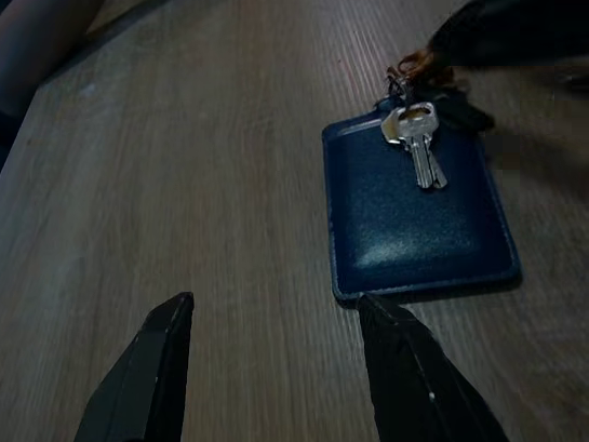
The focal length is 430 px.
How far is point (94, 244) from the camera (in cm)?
29.2
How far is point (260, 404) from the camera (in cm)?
18.3
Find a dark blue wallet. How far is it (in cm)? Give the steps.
Location: (400, 237)
Opposite edges: (327, 207), (495, 189)
Size in pixels = √((495 - 327)² + (207 - 189)²) = 169 px
Real size ≈ 7.5 cm
Distance from the camera = focal length · real size / size in pixels = 430 · 7.5 / 169 = 19.1 cm
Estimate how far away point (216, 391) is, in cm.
19.5
